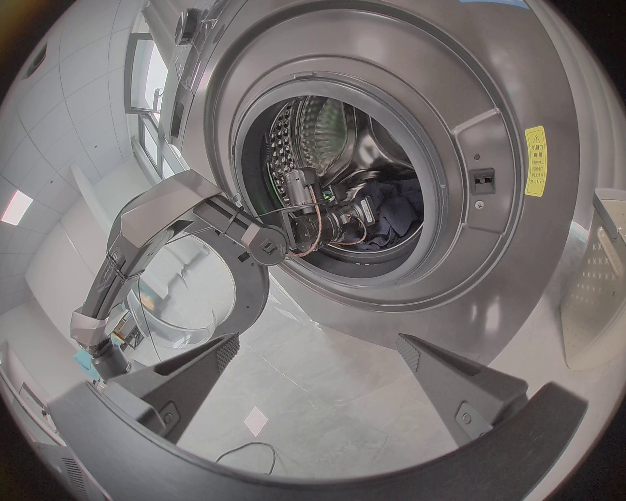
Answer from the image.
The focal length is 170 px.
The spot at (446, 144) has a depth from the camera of 3.8 in.
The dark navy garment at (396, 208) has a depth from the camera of 12.6 in.
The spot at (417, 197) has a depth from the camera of 12.3 in.
